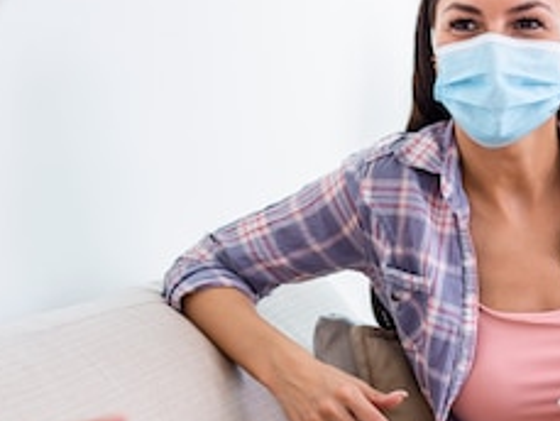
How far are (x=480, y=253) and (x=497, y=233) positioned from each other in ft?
0.12

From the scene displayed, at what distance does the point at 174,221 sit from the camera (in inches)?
78.5

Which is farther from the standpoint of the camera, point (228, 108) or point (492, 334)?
point (228, 108)

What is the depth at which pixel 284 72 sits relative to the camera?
2288 mm

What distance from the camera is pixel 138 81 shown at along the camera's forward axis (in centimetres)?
190

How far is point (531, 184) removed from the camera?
189cm

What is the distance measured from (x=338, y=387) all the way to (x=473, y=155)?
38cm

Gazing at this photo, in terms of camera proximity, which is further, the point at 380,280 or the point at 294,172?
the point at 294,172

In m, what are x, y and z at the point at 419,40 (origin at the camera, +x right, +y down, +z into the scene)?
(0.18, -0.22, 2.00)

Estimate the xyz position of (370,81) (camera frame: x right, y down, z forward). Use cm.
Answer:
(15, -22, 263)

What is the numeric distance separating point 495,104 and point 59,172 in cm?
51

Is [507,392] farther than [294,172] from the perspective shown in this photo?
No

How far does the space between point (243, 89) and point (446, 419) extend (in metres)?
0.60

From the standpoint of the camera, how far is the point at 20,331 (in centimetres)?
150

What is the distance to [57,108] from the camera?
5.67 feet

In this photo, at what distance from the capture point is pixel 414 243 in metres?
1.81

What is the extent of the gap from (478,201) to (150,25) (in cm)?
46

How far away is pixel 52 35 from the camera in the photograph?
1724 millimetres

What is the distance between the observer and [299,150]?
92.0 inches

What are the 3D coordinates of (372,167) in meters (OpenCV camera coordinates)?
(0.11, -0.05, 1.86)

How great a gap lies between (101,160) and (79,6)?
184 millimetres
